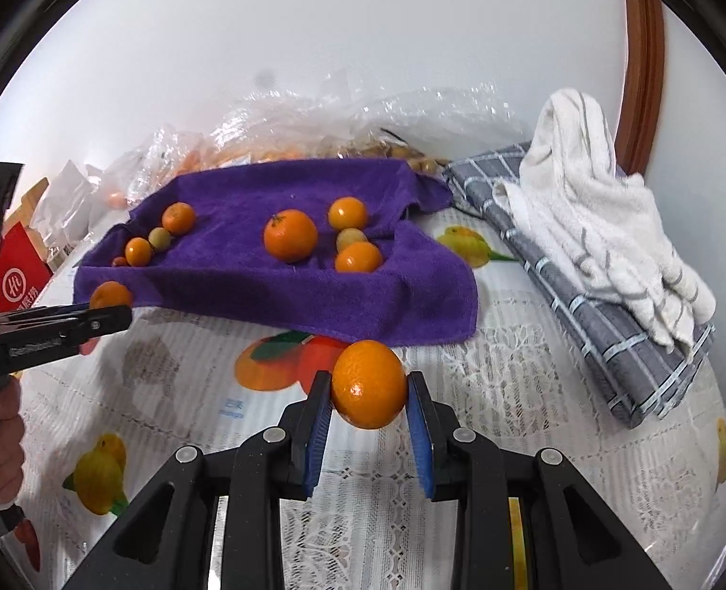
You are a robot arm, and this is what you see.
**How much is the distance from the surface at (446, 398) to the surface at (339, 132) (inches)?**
13.6

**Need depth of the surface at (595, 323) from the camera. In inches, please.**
5.8

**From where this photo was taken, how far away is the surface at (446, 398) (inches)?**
5.9

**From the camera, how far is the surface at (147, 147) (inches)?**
13.8

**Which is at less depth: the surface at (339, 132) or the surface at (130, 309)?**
surface at (130, 309)

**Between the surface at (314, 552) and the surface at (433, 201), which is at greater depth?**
surface at (433, 201)

